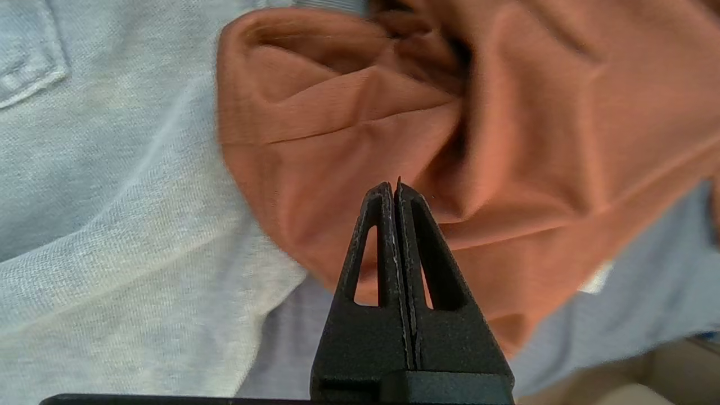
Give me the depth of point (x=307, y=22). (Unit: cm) Point (x=307, y=22) sits about 14.7 cm away.
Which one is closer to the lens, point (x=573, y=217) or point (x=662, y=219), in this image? It's point (x=573, y=217).
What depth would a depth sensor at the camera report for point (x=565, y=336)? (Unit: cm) 28.1 cm, roughly.
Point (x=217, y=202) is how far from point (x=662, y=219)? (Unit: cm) The distance is about 32.2 cm.
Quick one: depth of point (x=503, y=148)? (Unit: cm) 16.8 cm.
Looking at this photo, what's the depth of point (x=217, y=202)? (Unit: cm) The camera is 16.3 cm from point (x=217, y=202).
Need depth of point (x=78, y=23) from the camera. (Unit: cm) It's roughly 14.1 cm from the lens.
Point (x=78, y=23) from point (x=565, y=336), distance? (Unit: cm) It's about 35.1 cm.
